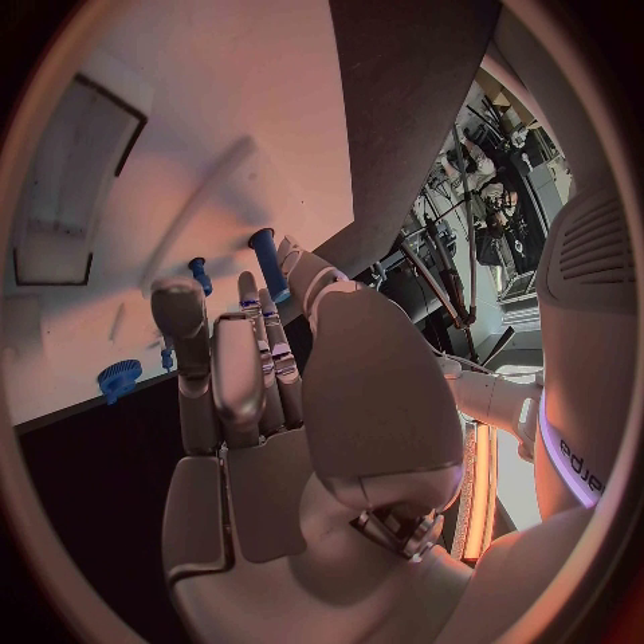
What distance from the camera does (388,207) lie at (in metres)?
0.24

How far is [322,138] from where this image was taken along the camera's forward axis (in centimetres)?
8.8

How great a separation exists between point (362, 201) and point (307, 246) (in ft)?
0.26

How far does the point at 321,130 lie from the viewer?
83 mm

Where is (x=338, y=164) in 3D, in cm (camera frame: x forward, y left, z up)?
(11.6, -1.6, 9.5)

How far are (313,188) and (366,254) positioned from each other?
0.34 m

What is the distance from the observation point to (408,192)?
0.752ft

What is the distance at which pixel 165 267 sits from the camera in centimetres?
9.2

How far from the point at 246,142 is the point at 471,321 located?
30.29 inches

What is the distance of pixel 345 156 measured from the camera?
4.41 inches

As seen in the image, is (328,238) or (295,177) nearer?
(295,177)

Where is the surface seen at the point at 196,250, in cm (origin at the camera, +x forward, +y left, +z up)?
(9.9, 7.9, 3.7)

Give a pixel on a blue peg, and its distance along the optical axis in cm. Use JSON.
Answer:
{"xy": [267, 262], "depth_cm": 12.3}

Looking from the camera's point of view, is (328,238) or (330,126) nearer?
(330,126)

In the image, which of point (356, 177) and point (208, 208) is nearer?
point (208, 208)

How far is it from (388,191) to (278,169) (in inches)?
6.53

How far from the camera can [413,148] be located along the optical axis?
137 mm

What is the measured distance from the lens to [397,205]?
0.845 feet
